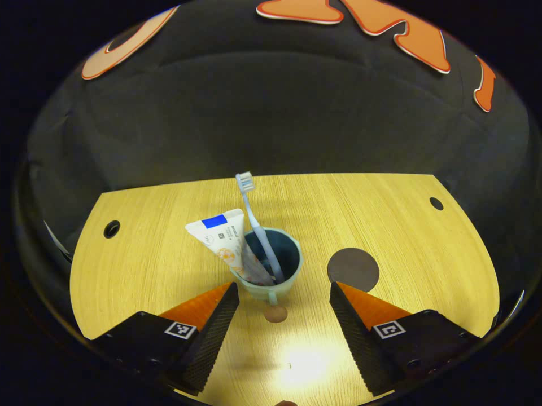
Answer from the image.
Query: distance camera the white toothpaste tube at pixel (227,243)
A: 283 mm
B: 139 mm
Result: B
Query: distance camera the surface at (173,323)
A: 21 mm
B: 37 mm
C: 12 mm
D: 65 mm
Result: D
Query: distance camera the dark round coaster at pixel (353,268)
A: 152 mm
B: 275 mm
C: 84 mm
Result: B
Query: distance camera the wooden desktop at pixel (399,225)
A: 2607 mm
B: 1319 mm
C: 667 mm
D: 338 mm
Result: D
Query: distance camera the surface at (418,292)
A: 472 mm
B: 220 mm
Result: B
